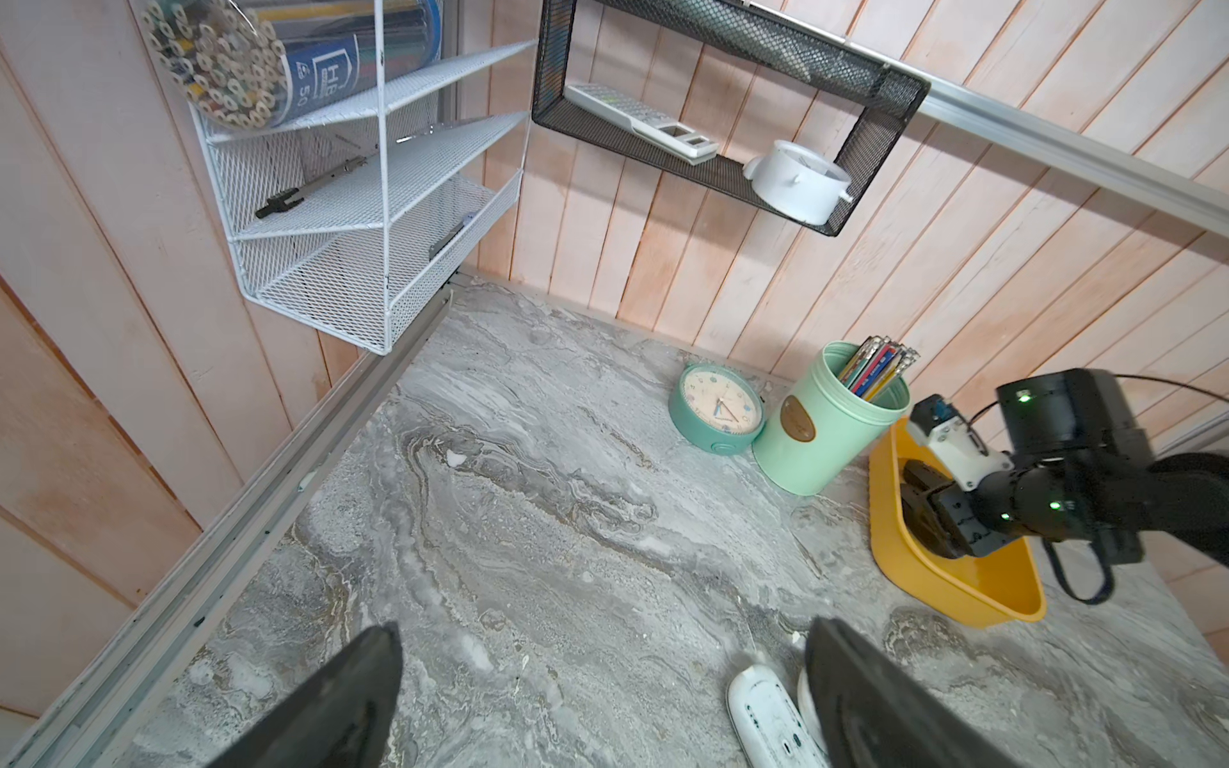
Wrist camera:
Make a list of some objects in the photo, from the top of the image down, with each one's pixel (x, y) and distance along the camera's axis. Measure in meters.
- clear plastic pencil container: [255, 64]; 0.223 m
- black mesh shelf: [889, 96]; 0.365 m
- white remote control: [609, 104]; 0.449 m
- white ceramic pot: [794, 180]; 0.399 m
- green round clock: [712, 406]; 0.551 m
- green metal bucket: [821, 426]; 0.470 m
- yellow plastic bin: [1004, 585]; 0.487 m
- white remote control: [771, 731]; 0.339 m

